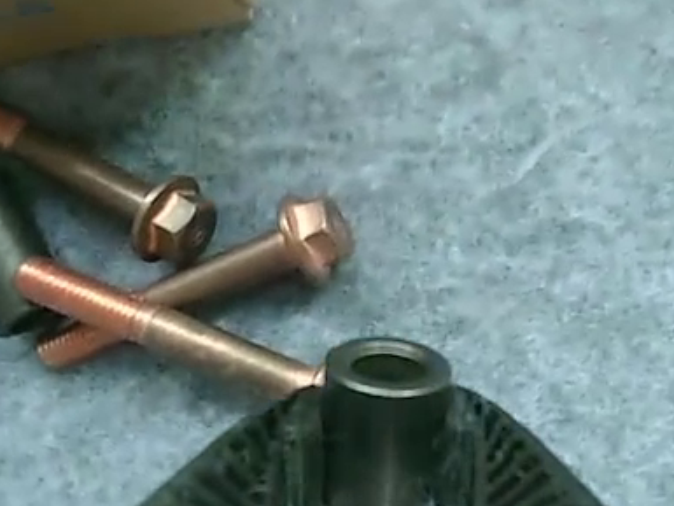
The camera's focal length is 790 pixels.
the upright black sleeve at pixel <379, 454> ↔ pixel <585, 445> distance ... 71 mm
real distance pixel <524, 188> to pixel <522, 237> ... 11 mm
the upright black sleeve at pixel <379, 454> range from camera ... 110 mm
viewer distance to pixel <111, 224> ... 189 mm
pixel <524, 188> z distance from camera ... 167 mm
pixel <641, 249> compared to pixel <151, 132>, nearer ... Pixel <641, 249>
